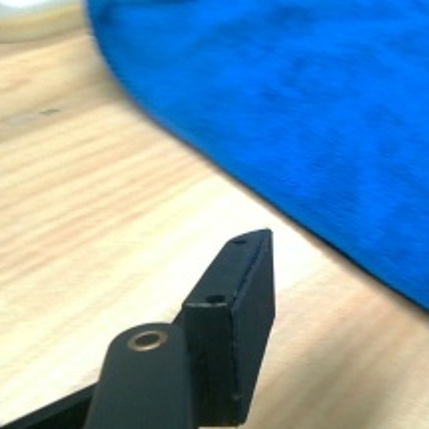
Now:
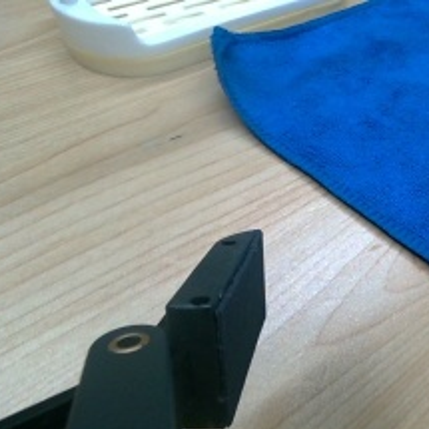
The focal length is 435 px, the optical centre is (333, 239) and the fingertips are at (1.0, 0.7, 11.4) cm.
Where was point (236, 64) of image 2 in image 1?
[118, 29]
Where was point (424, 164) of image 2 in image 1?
[323, 137]
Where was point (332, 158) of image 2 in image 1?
[226, 132]
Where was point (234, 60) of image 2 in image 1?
[116, 25]
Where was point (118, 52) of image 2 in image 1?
out of view
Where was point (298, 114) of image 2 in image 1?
[190, 85]
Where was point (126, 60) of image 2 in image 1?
out of view
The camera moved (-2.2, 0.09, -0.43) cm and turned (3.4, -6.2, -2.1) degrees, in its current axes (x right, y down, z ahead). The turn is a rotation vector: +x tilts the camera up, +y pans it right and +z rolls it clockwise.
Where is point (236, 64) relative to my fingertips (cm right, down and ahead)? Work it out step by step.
Match in image 1: (118, 29)
Lens distortion: small
Corrected for the turn = (118, 29) rotated by (-3.4, 6.2, 2.1) degrees = (185, 62)
Shift in x = 185 - 236 = -51 px
Pixels from centre = 185 - 333 = -148 px
Depth = (focal length * move right - pixels from centre * move ahead) / shift = (435 * (-2.2) - (-148) * (-0.43)) / (-51) = (-957 - 63.64) / (-51) = -1020.64 / (-51) = 20.0 cm
Right of the camera = (x - centre x) * depth / focal length = (236 - 333) * 20.0 / 435 = -4.5 cm
Down from the camera = (y - centre y) * depth / focal length = (64 - 239) * 20.0 / 435 = -8.0 cm
Offset = (right, down, depth) - fingertips = (-4.5, -8.0, 20.0) - (1.0, 0.7, 11.4) = (-5.5, -8.7, 8.6) cm
Between the fingers? no
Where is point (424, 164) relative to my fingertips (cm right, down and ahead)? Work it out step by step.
Match in image 1: (323, 137)
Lens distortion: small
Corrected for the turn = (323, 137) rotated by (-3.4, 6.2, 2.1) degrees = (373, 164)
Shift in x = 373 - 424 = -51 px
Pixels from centre = 373 - 333 = 40 px
Depth = (focal length * move right - pixels from centre * move ahead) / shift = (435 * (-2.2) - 40 * (-0.43)) / (-51) = (-957 - (-17.2)) / (-51) = -939.8 / (-51) = 18.4 cm
Right of the camera = (x - centre x) * depth / focal length = (424 - 333) * 18.4 / 435 = 3.8 cm
Down from the camera = (y - centre y) * depth / focal length = (164 - 239) * 18.4 / 435 = -3.2 cm
Offset = (right, down, depth) - fingertips = (3.8, -3.2, 18.4) - (1.0, 0.7, 11.4) = (2.8, -3.9, 7.0) cm
Between the fingers? no
